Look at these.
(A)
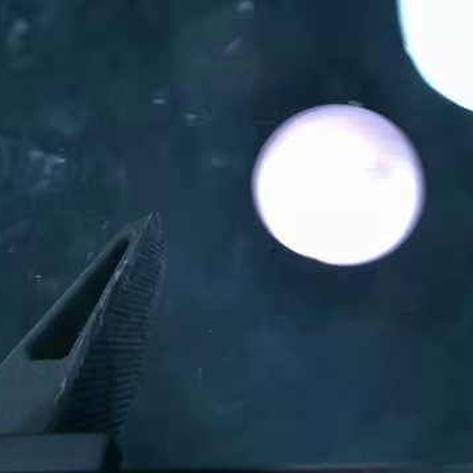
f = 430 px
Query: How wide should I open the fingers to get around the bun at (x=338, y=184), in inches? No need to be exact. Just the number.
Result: 3
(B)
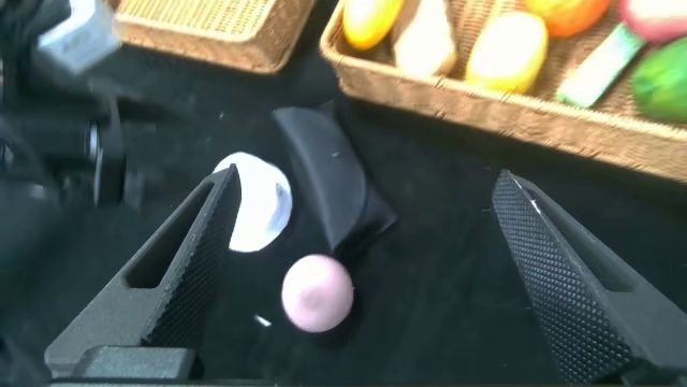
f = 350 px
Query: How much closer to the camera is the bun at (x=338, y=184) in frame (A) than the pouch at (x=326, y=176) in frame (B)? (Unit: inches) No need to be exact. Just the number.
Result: 7
